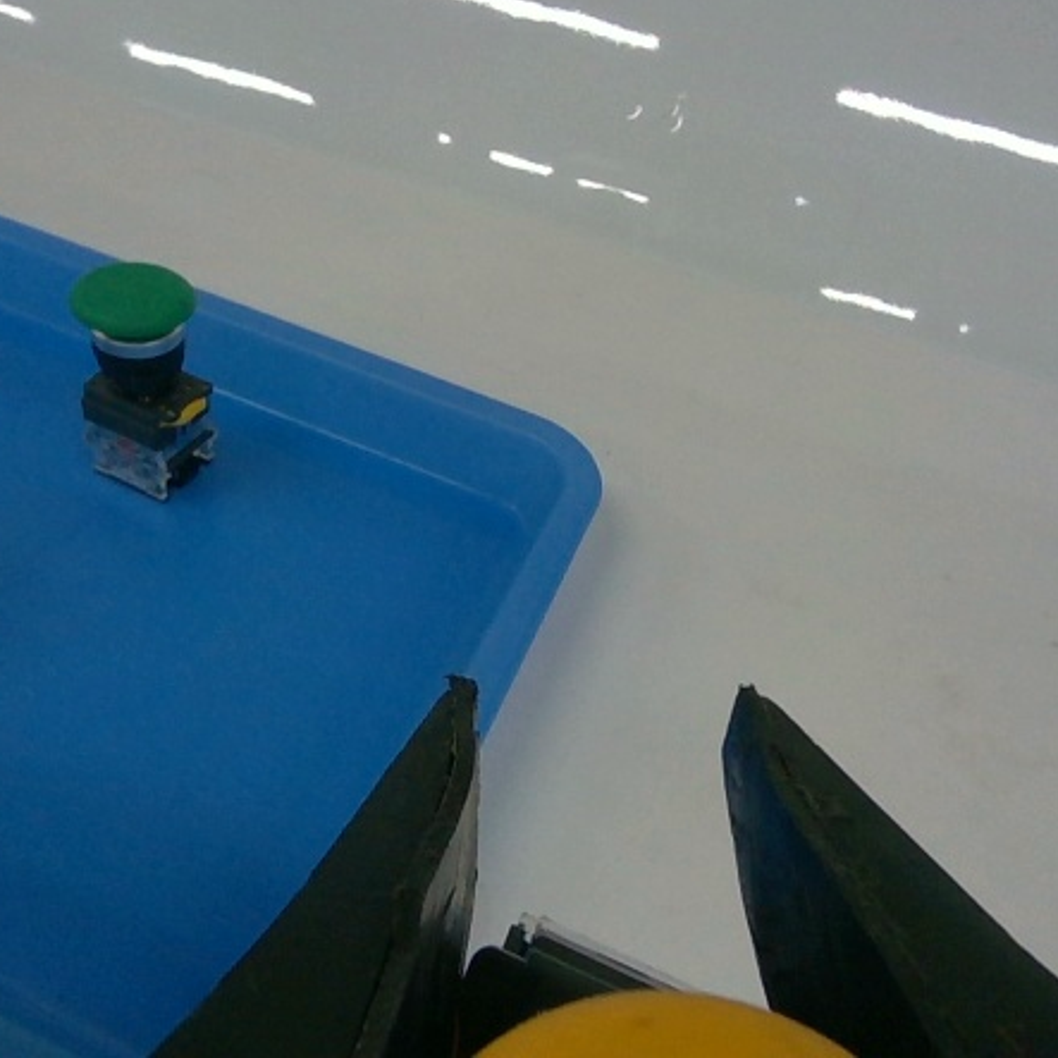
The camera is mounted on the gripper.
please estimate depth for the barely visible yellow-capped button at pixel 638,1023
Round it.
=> 6 cm.
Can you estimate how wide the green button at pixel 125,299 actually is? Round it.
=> 4 cm.
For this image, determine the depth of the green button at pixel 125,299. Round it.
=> 30 cm.
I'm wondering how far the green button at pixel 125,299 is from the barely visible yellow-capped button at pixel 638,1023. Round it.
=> 29 cm.
